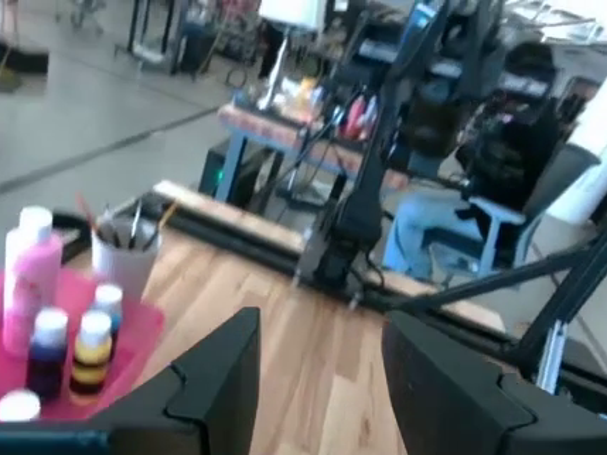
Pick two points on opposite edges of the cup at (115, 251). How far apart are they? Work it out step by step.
Real span ≈ 7.3 cm
Opposite edges: (92, 243), (152, 266)
Span in pixels = sqrt((152 - 92)^2 + (266 - 243)^2) = 64 px
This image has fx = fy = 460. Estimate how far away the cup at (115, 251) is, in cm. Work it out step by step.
Distance from the camera = focal length * real span / span in pixels = 460 * 7.3 / 64 = 52.5 cm
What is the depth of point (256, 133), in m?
1.792
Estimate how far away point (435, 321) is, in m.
0.811
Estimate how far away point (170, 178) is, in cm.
321.2
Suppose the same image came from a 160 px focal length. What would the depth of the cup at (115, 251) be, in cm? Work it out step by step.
Distance from the camera = focal length * real span / span in pixels = 160 * 7.3 / 64 = 18.2 cm
